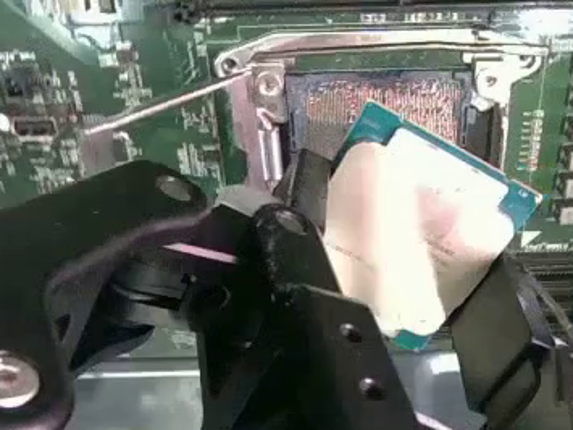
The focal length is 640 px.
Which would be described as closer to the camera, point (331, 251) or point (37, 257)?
point (37, 257)

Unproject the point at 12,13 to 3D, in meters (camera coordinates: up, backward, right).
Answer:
(0.061, -0.210, -0.083)

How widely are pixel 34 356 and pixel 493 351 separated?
94mm

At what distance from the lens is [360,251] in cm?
14.4

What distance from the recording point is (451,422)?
0.231 metres

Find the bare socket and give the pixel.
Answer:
[388, 102]

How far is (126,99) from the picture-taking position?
220 millimetres

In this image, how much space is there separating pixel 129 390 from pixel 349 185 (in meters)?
0.163

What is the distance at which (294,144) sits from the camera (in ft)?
0.711

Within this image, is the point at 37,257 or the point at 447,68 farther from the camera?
the point at 447,68

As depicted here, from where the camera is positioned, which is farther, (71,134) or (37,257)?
(71,134)

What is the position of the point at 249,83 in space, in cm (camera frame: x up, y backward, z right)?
(4.1, -20.7, -1.1)

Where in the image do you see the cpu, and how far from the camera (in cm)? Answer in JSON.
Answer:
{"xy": [412, 231], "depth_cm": 14.1}

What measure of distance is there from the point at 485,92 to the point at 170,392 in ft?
0.540

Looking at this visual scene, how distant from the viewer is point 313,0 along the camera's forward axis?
0.198 meters

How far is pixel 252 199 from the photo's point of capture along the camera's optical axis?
0.425 feet

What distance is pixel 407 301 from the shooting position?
0.490 feet

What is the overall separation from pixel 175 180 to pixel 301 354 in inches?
1.66

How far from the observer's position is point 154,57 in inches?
8.36
